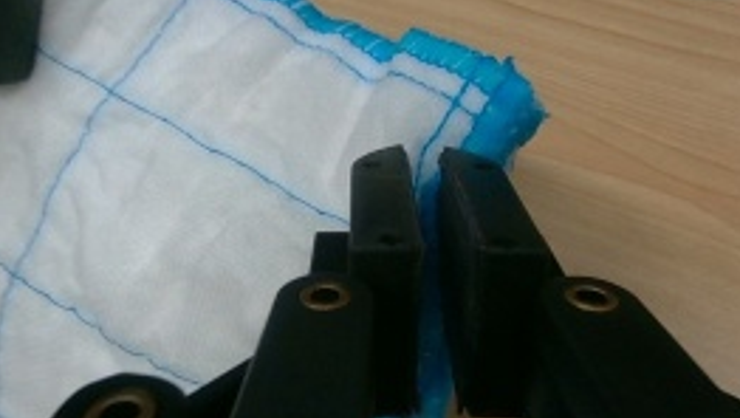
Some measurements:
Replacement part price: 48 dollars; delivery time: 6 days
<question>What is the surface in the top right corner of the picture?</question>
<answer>A wood-grain tabletop</answer>
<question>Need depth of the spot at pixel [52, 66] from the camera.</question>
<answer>5.2 inches</answer>
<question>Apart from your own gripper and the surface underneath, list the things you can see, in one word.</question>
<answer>Cloth</answer>
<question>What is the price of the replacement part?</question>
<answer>The replacement part costs 48 dollars.</answer>
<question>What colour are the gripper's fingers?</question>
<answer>Black</answer>
